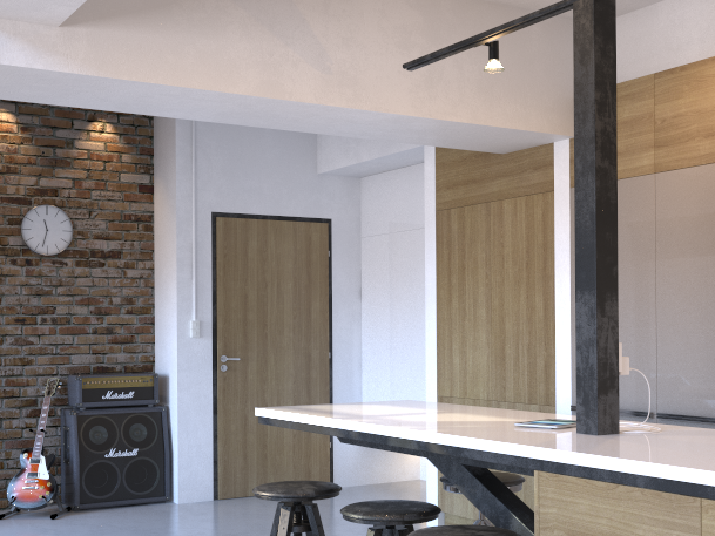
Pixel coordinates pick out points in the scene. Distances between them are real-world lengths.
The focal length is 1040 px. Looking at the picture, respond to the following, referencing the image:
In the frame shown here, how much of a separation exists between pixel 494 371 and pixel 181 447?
2.68m

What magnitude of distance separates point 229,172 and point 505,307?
280 cm

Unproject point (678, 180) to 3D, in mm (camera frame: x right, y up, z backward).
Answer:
(1499, 412, -4834)

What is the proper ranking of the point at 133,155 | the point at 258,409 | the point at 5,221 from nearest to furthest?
the point at 258,409
the point at 5,221
the point at 133,155

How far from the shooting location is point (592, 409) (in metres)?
3.29

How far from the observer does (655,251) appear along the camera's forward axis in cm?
494

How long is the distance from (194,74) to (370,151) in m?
3.26

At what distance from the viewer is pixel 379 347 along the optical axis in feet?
26.6

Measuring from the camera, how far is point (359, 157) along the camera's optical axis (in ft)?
25.2

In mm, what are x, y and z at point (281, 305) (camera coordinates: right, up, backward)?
(-581, -290, -7990)

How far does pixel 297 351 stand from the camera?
26.4 feet

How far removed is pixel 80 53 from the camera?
13.6ft

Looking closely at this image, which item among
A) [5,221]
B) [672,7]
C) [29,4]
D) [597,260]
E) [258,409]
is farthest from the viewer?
[5,221]

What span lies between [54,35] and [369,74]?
141 centimetres

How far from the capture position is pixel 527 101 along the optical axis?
17.3ft

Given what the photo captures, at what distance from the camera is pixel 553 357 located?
554cm

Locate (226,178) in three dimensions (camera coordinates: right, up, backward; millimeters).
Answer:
(-973, 659, -7834)

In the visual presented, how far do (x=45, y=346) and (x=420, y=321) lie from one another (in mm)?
2708

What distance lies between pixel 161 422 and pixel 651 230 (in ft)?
13.4

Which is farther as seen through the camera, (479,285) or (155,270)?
(155,270)

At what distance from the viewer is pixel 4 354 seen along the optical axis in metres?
7.40

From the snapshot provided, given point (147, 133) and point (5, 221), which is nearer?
point (5, 221)

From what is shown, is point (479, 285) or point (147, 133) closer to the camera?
point (479, 285)
